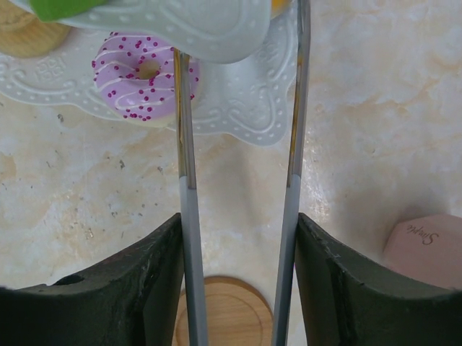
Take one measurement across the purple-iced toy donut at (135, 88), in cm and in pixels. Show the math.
Physical size ≈ 4.9 cm
Edge pixels: (94, 79), (173, 79)
Size in pixels = 173 - 94 = 79 px
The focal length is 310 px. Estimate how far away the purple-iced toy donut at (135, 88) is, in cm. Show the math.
Depth = focal length * physical size / size in pixels = 310 * 4.9 / 79 = 19.2 cm
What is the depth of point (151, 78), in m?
0.190
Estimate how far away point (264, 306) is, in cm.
25.1
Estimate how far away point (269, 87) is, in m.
0.221
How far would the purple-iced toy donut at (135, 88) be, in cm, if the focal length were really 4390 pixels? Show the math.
Depth = focal length * physical size / size in pixels = 4390 * 4.9 / 79 = 272.3 cm
